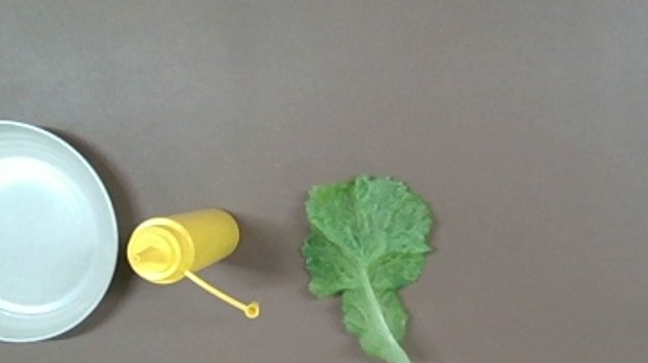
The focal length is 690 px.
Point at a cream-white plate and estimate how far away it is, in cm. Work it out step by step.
Location: (9, 222)
Edges: (9, 123), (9, 340)
Size in the image = 340 - 123 = 217 px
True size ~ 19.8 cm
Distance = focal length * true size / size in the image = 690 * 19.8 / 217 = 63.0 cm
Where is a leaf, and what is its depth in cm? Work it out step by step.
Location: (367, 248)
Edges: (359, 337), (372, 178)
Size in the image = sqrt((372 - 359)**2 + (337 - 178)**2) = 160 px
True size ~ 14.1 cm
Distance = focal length * true size / size in the image = 690 * 14.1 / 160 = 60.8 cm
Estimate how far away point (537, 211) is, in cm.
61.0
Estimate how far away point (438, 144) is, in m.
0.604
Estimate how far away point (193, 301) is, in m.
0.637
